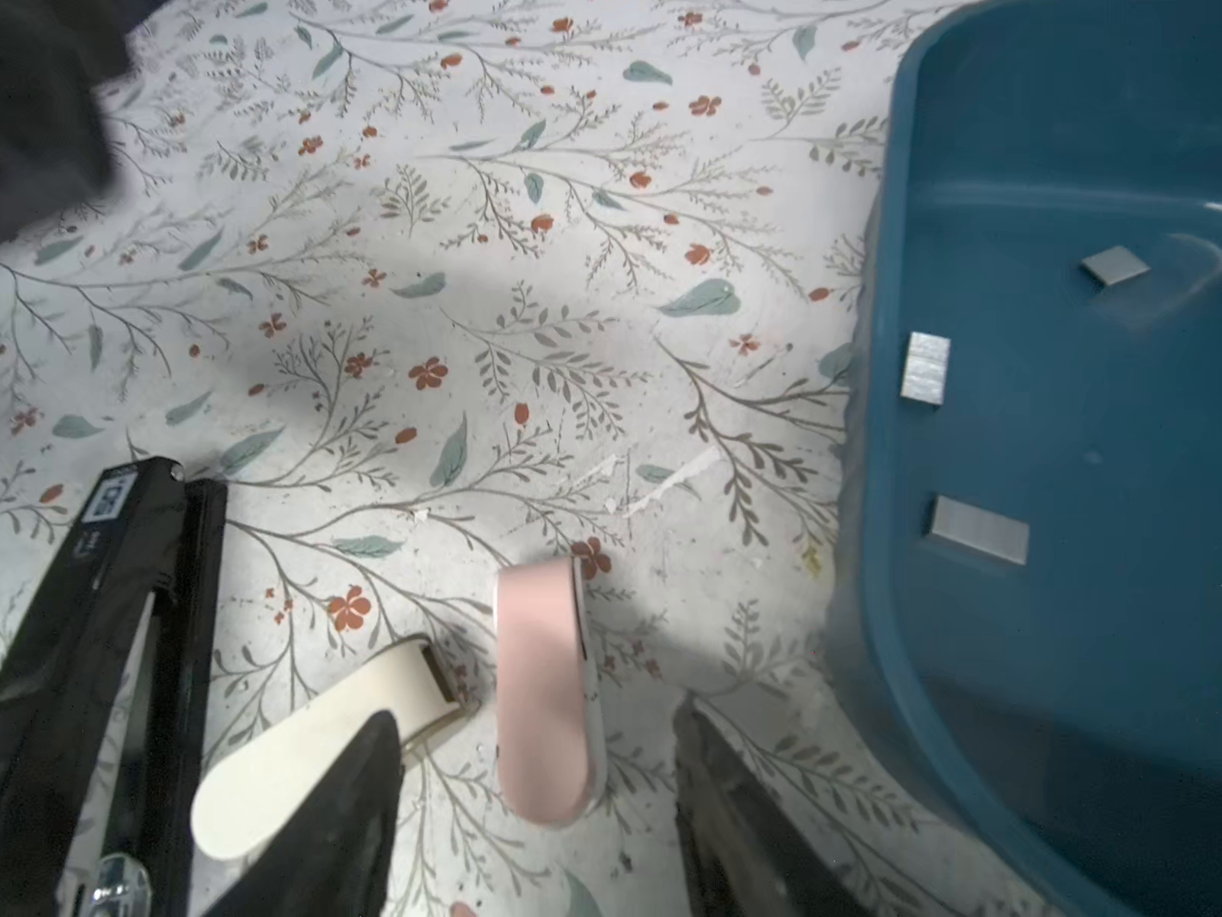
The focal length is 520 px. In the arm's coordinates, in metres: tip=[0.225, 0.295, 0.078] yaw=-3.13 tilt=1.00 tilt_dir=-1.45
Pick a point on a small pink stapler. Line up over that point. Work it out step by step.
Small pink stapler: pixel (543, 690)
Spot straight below the gripper: (554, 745)
Gap right in the image ≈ -0.003 m
Gap up in the image ≈ 0.011 m
Image right, in the arm's axes = (cos(yaw), sin(yaw)) = (cos(-3.13), sin(-3.13)) = (-1.000, -0.012)
Image up, in the arm's axes = (-sin(yaw), cos(yaw)) = (0.012, -1.000)
Move = gap right × image right + gap up × image up = -0.003 × (-1.000, -0.012) + 0.011 × (0.012, -1.000) = (0.003, -0.011) m
New position = tip + move = (0.225, 0.295) + (0.003, -0.011) = (0.228, 0.284) m
Length of the move = √(0.003² + (-0.011)²) = 0.011 m
Lined up already (within 0.02 m)? 0.011 < 0.02, so yes
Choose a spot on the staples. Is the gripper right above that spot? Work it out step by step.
Staples: pixel (978, 529)
Spot straight below the gripper: (554, 745)
Gap right in the image ≈ 0.125 m
Gap up in the image ≈ 0.052 m
Image right, in the arm's axes = (cos(yaw), sin(yaw)) = (cos(-3.13), sin(-3.13)) = (-1.000, -0.012)
Image up, in the arm's axes = (-sin(yaw), cos(yaw)) = (0.012, -1.000)
Move = gap right × image right + gap up × image up = 0.125 × (-1.000, -0.012) + 0.052 × (0.012, -1.000) = (-0.124, -0.053) m
New position = tip + move = (0.225, 0.295) + (-0.124, -0.053) = (0.101, 0.242) m
Length of the move = √((-0.124)² + (-0.053)²) = 0.135 m
Lined up (within 0.02 m)? 0.135 ≥ 0.02, so no
